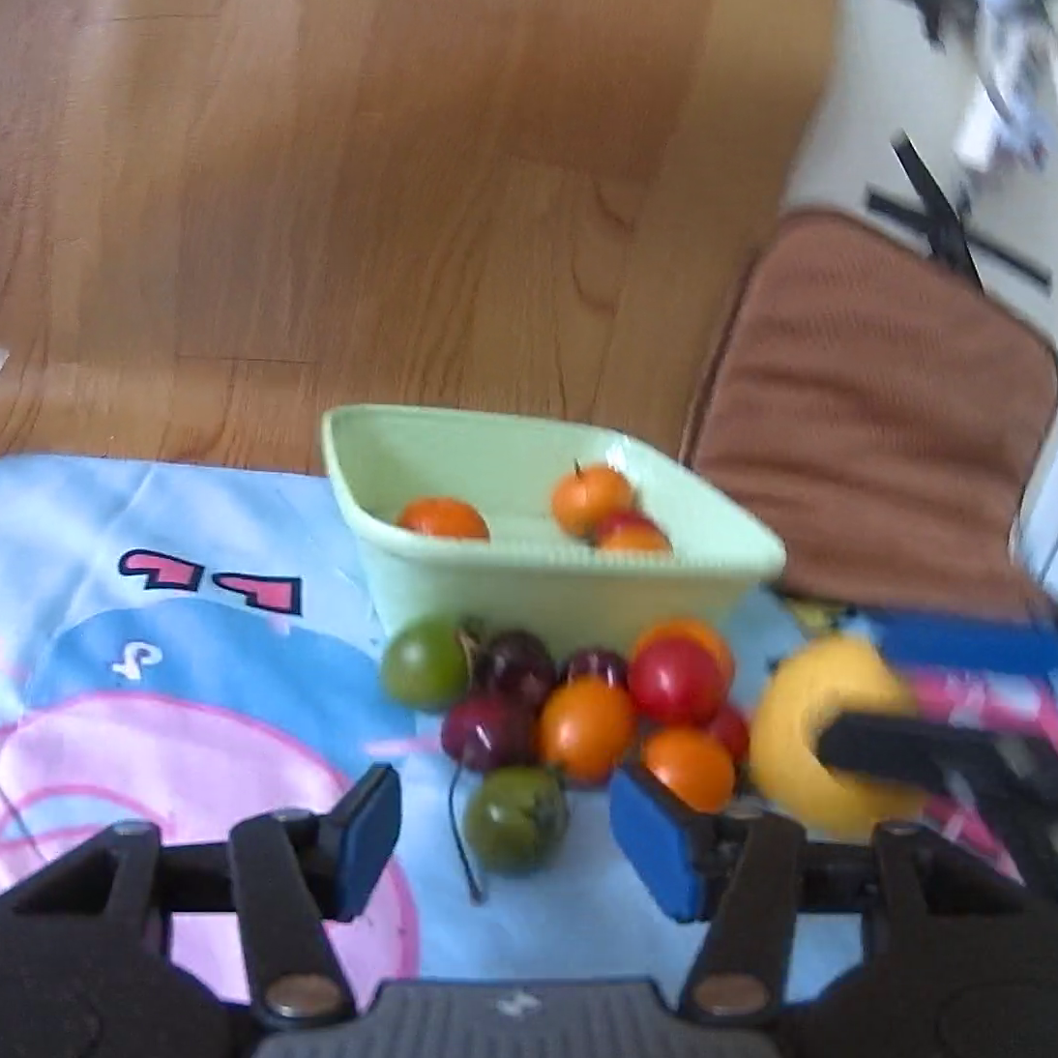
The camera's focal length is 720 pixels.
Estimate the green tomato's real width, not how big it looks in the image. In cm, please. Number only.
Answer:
2.7
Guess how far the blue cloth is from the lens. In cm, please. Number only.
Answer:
21.6
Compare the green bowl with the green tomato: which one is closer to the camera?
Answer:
green tomato
